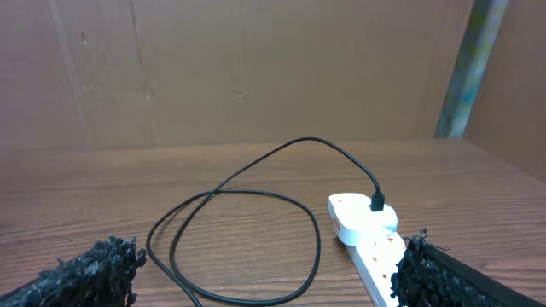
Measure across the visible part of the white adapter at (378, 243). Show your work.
True size ~ 6.0 cm
Edge pixels: (351, 257), (398, 234)
Size in the image = sqrt((398 - 351)**2 + (257 - 234)**2) = 52 px
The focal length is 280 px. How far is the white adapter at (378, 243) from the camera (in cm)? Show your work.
Depth = focal length * true size / size in the image = 280 * 6.0 / 52 = 32.3 cm
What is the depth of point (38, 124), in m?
0.578
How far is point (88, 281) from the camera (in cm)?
7.1
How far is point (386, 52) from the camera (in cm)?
58.6
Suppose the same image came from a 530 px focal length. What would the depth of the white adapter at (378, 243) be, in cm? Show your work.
Depth = focal length * true size / size in the image = 530 * 6.0 / 52 = 61.2 cm
